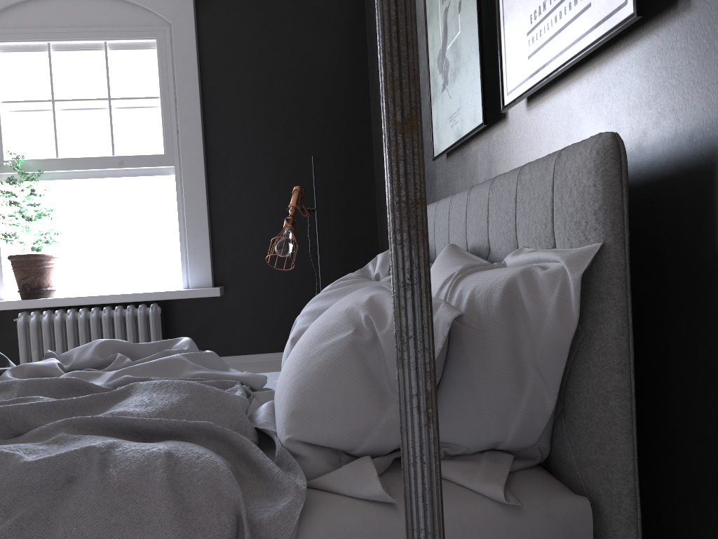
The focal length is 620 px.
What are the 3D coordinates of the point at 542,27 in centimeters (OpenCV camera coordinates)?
(49, -68, 167)

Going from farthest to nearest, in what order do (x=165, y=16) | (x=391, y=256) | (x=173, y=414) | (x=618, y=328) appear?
(x=165, y=16), (x=173, y=414), (x=618, y=328), (x=391, y=256)

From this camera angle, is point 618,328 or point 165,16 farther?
point 165,16

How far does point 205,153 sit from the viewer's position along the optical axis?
5.08 metres

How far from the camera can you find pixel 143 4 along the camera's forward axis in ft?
16.0

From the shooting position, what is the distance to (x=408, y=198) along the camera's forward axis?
509 mm

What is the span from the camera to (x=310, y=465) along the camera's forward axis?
1.37 m

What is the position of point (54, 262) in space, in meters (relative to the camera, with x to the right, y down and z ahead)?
(-2.35, -0.15, 4.80)

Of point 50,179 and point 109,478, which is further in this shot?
point 50,179

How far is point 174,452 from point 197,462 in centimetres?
6

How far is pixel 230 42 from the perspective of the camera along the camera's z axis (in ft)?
16.8

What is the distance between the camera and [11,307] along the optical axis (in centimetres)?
470

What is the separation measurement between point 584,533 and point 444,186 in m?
2.00

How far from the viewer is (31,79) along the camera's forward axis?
4.87m

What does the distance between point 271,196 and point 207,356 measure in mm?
3071

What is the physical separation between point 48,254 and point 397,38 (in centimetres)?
486

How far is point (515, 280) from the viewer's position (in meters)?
1.37

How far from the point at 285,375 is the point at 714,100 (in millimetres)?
1115

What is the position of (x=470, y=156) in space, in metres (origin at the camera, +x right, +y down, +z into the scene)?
(0.46, -0.51, 2.56)

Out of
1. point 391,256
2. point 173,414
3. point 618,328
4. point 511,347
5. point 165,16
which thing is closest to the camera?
point 391,256

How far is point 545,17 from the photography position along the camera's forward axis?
5.40 ft

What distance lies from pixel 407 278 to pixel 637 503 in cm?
98

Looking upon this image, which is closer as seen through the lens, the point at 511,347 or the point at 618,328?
the point at 618,328
